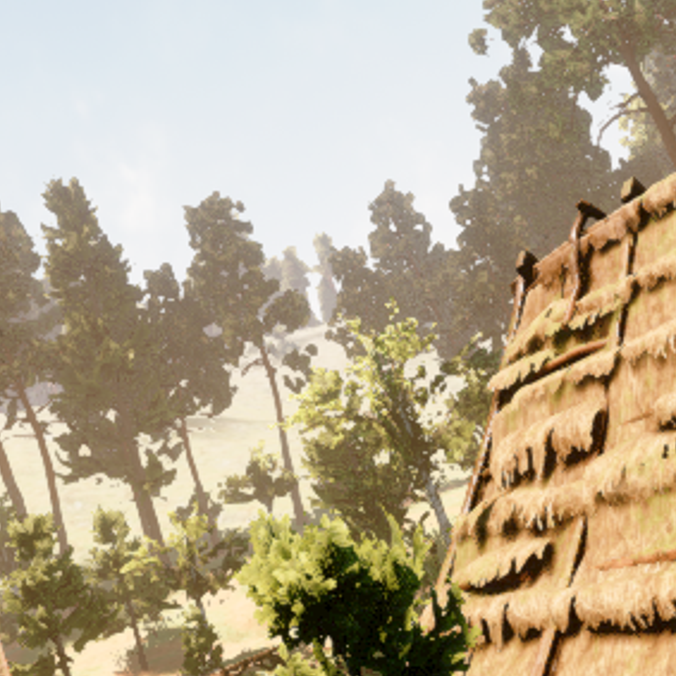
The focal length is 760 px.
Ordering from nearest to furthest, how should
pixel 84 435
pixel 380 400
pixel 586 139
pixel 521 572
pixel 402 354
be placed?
pixel 521 572 → pixel 380 400 → pixel 402 354 → pixel 84 435 → pixel 586 139

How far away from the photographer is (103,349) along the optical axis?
2241 inches

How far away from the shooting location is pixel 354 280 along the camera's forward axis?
7159cm

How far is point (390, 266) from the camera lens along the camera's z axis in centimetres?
7752

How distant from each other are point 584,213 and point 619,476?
456cm

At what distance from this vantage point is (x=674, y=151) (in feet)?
192

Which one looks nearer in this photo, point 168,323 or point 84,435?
point 84,435

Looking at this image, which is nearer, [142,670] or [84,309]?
[142,670]

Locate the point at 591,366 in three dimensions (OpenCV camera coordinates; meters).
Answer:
(2.72, 0.28, 8.24)

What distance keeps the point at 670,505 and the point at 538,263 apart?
17.2 ft

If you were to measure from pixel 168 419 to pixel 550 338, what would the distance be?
2066 inches

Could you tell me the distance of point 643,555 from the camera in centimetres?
630

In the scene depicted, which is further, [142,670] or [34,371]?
[34,371]

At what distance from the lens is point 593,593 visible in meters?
6.42

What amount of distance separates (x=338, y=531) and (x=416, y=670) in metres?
1.22

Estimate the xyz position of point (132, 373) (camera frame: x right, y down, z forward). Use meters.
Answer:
(-15.85, 2.55, 59.34)

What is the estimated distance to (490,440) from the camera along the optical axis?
976cm

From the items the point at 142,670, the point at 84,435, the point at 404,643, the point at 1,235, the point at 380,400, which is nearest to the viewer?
the point at 404,643

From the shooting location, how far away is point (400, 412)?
3814 cm

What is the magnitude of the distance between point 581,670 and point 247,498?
173ft

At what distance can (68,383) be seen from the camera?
5773 centimetres

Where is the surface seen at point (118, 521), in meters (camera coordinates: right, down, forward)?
(-12.55, 10.32, 44.52)

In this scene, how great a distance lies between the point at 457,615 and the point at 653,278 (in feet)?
15.8
